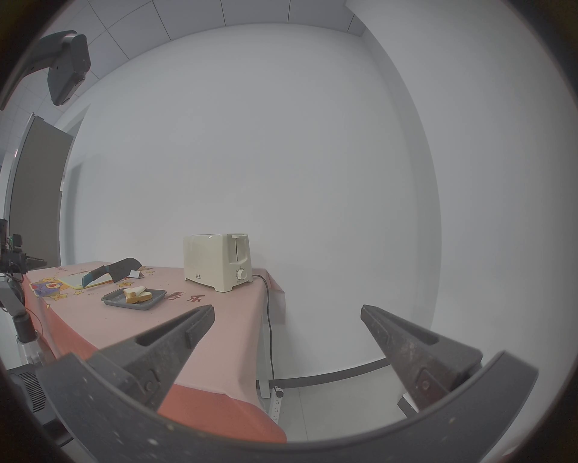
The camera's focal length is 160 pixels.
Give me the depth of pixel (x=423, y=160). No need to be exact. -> approx. 79 centimetres
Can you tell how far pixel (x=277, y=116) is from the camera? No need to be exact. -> approx. 73 centimetres
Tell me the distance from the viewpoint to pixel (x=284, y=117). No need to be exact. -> approx. 73 centimetres
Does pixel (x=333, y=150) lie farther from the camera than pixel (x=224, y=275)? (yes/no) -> yes
